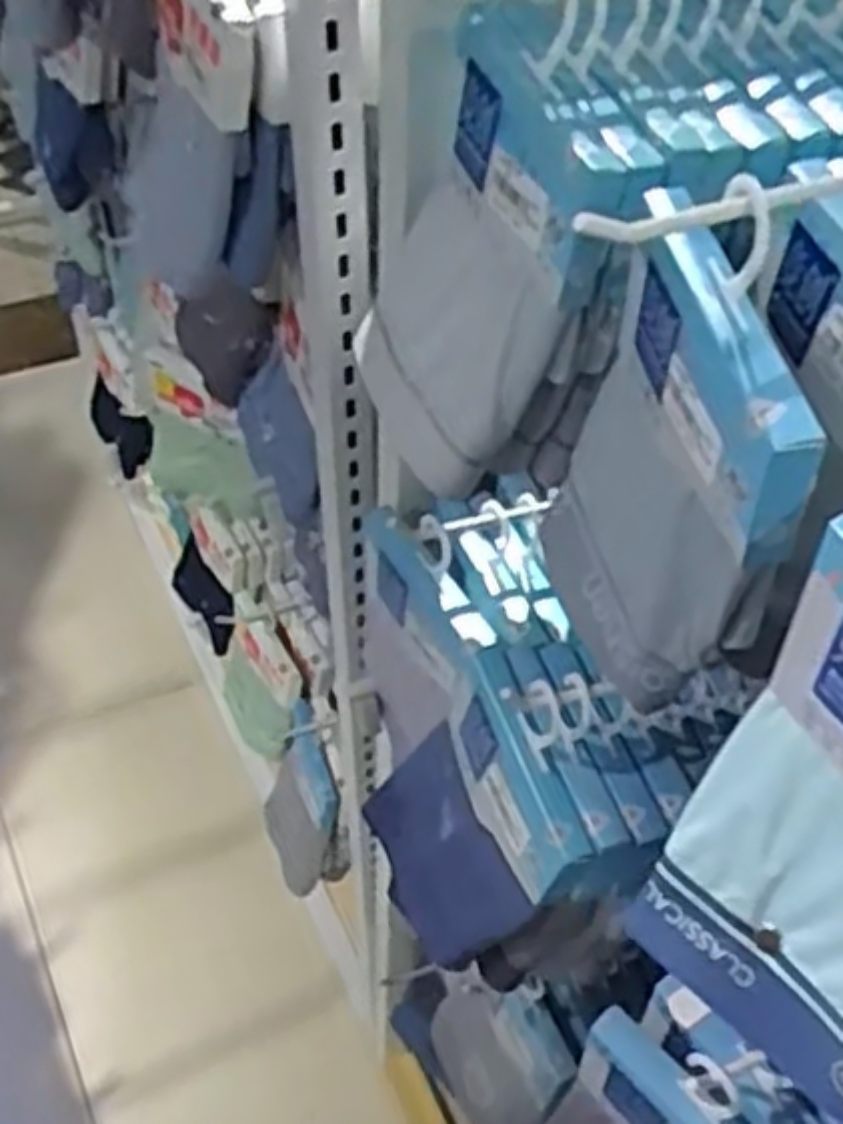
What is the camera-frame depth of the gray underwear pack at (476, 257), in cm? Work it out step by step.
Opposite edges: (529, 36), (386, 441)
True size across the line of sight ≈ 18.7 cm
Size in the image = sqrt((529 - 386)^2 + (441 - 36)^2) = 430 px
Focal length ≈ 1250 px
Depth = focal length * true size / size in the image = 1250 * 18.7 / 430 = 54.4 cm
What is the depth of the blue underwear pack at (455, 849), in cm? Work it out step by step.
Opposite edges: (399, 765), (486, 952)
True size across the line of sight ≈ 11.2 cm
Size in the image = sqrt((486 - 399)^2 + (952 - 765)^2) = 206 px
Depth = focal length * true size / size in the image = 1250 * 11.2 / 206 = 68.0 cm
